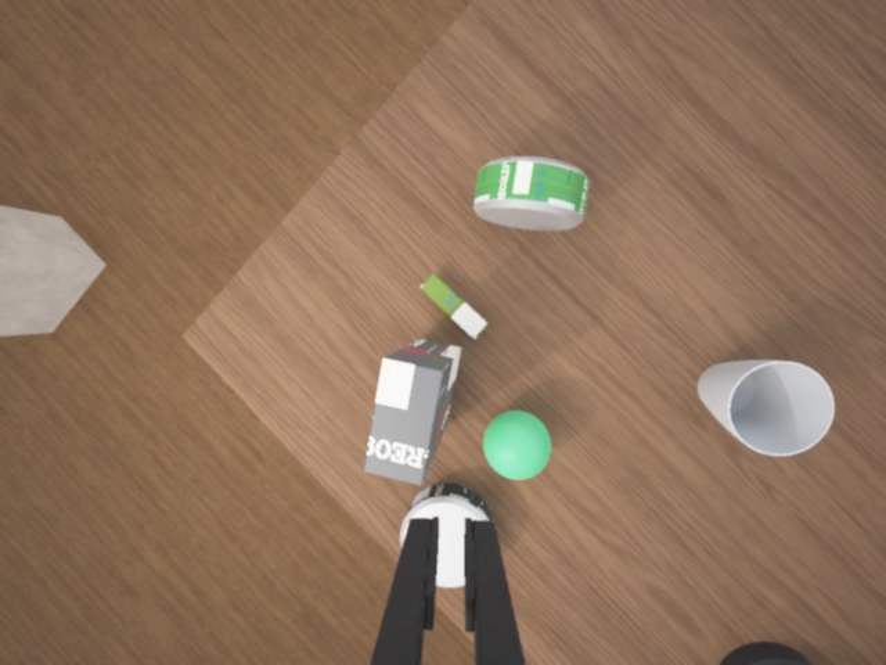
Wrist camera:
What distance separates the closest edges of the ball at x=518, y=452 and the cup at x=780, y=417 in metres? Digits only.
0.12
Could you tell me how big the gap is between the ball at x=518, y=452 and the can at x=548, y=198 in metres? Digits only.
0.16
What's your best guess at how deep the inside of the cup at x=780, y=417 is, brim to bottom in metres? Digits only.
0.06
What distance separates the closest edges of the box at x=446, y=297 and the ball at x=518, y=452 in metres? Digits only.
0.07
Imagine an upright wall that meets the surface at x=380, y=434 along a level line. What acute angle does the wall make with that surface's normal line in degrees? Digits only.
0
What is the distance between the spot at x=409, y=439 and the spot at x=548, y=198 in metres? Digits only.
0.19
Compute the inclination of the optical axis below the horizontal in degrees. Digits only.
81
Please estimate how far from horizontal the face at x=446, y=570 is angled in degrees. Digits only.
0
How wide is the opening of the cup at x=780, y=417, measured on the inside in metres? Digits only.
0.06
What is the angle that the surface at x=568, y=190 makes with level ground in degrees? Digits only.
35
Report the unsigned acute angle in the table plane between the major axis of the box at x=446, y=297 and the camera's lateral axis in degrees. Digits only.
43
